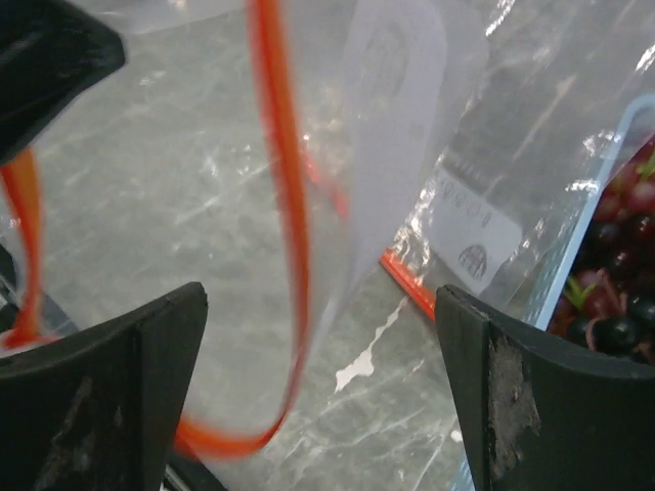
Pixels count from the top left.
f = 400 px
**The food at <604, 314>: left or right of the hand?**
right

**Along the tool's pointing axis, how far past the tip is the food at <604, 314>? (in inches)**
1.3 inches

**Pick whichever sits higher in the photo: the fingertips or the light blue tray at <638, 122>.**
the light blue tray at <638, 122>

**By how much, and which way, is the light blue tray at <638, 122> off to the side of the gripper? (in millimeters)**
right 184 millimeters

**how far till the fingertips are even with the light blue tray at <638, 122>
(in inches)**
4.9 inches

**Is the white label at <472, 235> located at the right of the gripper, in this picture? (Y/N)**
Y

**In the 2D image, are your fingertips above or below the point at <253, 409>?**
above

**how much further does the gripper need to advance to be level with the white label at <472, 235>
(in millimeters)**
121 millimeters

